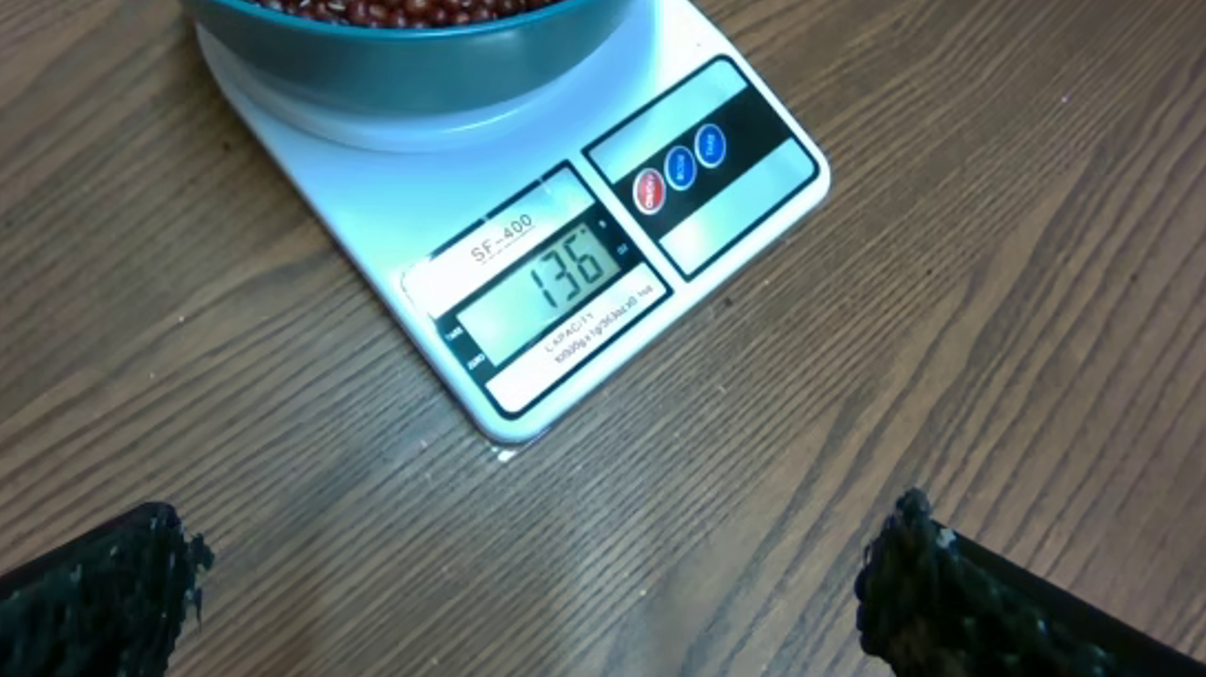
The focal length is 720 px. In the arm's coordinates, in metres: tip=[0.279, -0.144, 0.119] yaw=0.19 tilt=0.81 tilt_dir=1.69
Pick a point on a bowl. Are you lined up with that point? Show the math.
Bowl: pixel (379, 71)
Where the gripper would land if lowered straight down: (505, 549)
Error right in the image ≈ -0.036 m
Error up in the image ≈ 0.105 m
Image right, in the arm's axes = (cos(yaw), sin(yaw)) = (cos(0.19), sin(0.19)) = (0.982, 0.189)
Image up, in the arm's axes = (-sin(yaw), cos(yaw)) = (-0.189, 0.982)
Move = error right * image right + error up * image up = -0.036 * (0.982, 0.189) + 0.105 * (-0.189, 0.982) = (-0.055, 0.096) m
Goal = tip + move = (0.279, -0.144) + (-0.055, 0.096) = (0.224, -0.048) m
Length of the move = sqrt((-0.055)^2 + 0.096^2) = 0.111 m
Lined up (within 0.02 m)? 0.111 >= 0.02, so no
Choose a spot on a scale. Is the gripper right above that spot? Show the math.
Scale: pixel (543, 220)
Where the gripper would land if lowered straight down: (505, 549)
Error right in the image ≈ 0.008 m
Error up in the image ≈ 0.098 m
Image right, in the arm's axes = (cos(yaw), sin(yaw)) = (cos(0.19), sin(0.19)) = (0.982, 0.189)
Image up, in the arm's axes = (-sin(yaw), cos(yaw)) = (-0.189, 0.982)
Move = error right * image right + error up * image up = 0.008 * (0.982, 0.189) + 0.098 * (-0.189, 0.982) = (-0.011, 0.098) m
Goal = tip + move = (0.279, -0.144) + (-0.011, 0.098) = (0.268, -0.046) m
Length of the move = sqrt((-0.011)^2 + 0.098^2) = 0.099 m
Lined up (within 0.02 m)? 0.099 >= 0.02, so no
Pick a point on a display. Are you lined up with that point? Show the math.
Display: pixel (567, 271)
Where the gripper would land if lowered straight down: (505, 549)
Error right in the image ≈ 0.016 m
Error up in the image ≈ 0.082 m
Image right, in the arm's axes = (cos(yaw), sin(yaw)) = (cos(0.19), sin(0.19)) = (0.982, 0.189)
Image up, in the arm's axes = (-sin(yaw), cos(yaw)) = (-0.189, 0.982)
Move = error right * image right + error up * image up = 0.016 * (0.982, 0.189) + 0.082 * (-0.189, 0.982) = (0.000, 0.084) m
Goal = tip + move = (0.279, -0.144) + (0.000, 0.084) = (0.279, -0.060) m
Length of the move = sqrt(0.000^2 + 0.084^2) = 0.084 m
Lined up (within 0.02 m)? 0.084 >= 0.02, so no
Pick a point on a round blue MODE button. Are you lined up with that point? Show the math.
Round blue MODE button: pixel (709, 136)
Where the gripper would land if lowered straight down: (505, 549)
Error right in the image ≈ 0.065 m
Error up in the image ≈ 0.133 m
Image right, in the arm's axes = (cos(yaw), sin(yaw)) = (cos(0.19), sin(0.19)) = (0.982, 0.189)
Image up, in the arm's axes = (-sin(yaw), cos(yaw)) = (-0.189, 0.982)
Move = error right * image right + error up * image up = 0.065 * (0.982, 0.189) + 0.133 * (-0.189, 0.982) = (0.039, 0.143) m
Goal = tip + move = (0.279, -0.144) + (0.039, 0.143) = (0.318, -0.001) m
Length of the move = sqrt(0.039^2 + 0.143^2) = 0.148 m
Lined up (within 0.02 m)? 0.148 >= 0.02, so no
